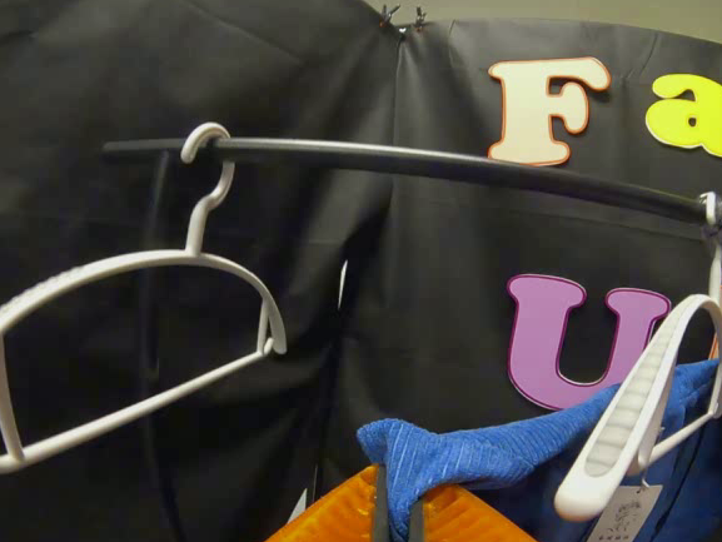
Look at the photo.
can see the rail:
yes
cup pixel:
cup not found
